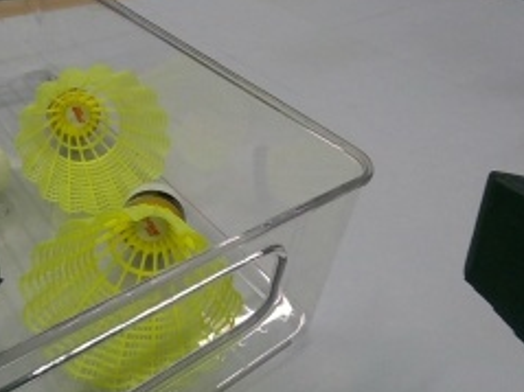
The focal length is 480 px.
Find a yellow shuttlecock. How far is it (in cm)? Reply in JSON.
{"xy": [90, 141], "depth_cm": 22.4}
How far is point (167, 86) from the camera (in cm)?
19.8
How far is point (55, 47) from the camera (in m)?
0.282
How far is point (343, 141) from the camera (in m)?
0.140
